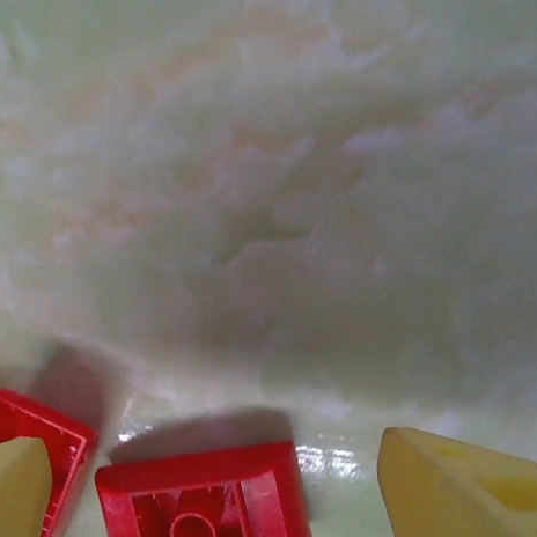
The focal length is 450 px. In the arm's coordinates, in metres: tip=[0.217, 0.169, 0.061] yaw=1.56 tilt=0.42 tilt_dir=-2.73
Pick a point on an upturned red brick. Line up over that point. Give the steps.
Upturned red brick: at (201, 504)
Spot straight below the gripper: (241, 386)
Error right in the picture: about -0.011 m
Error up in the picture: about -0.031 m
Picture right, in the arm's axes = (cos(yaw), sin(yaw)) = (cos(1.56), sin(1.56)) = (0.011, 1.000)
Picture up, in the arm's axes = (-sin(yaw), cos(yaw)) = (-1.000, 0.011)
Move = error right * picture right + error up * picture up = -0.011 * (0.011, 1.000) + (-0.031) * (-1.000, 0.011) = (0.031, -0.011) m
New position = tip + move = (0.217, 0.169) + (0.031, -0.011) = (0.248, 0.158) m
Length of the move = sqrt(0.031^2 + (-0.011)^2) = 0.033 m
Lined up before moving (within 0.02 m)? 0.033 >= 0.02, so no
